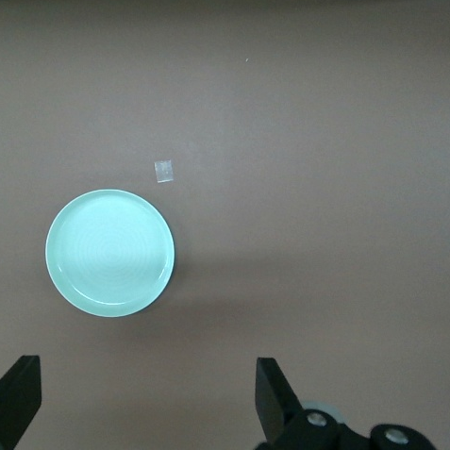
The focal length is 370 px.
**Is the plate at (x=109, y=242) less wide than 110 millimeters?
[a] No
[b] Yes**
a

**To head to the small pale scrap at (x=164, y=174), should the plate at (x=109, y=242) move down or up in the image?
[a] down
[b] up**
b

